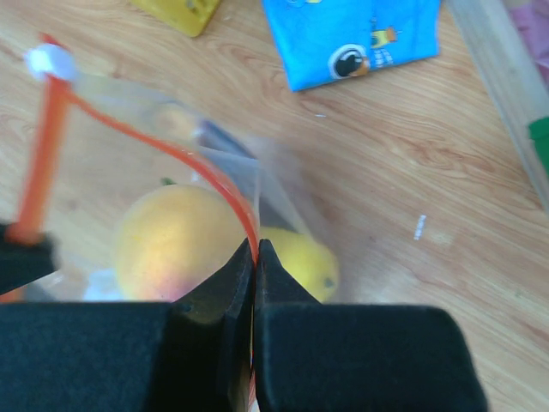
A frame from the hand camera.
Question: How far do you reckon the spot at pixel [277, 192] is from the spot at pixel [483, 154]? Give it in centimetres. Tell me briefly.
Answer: approx 21.1 cm

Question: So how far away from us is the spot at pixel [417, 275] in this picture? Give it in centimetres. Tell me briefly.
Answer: Roughly 33.6 cm.

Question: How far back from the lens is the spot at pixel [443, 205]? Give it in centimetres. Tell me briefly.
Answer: Roughly 33.4 cm from the viewpoint.

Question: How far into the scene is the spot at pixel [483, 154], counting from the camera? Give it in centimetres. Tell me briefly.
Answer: Close to 32.9 cm.

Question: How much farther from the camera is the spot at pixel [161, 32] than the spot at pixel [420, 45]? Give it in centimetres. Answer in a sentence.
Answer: My estimate is 7.3 cm.

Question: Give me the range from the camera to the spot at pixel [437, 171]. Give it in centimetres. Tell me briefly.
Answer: Looks like 33.7 cm.

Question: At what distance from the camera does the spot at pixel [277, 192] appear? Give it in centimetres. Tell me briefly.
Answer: Looks like 36.9 cm.

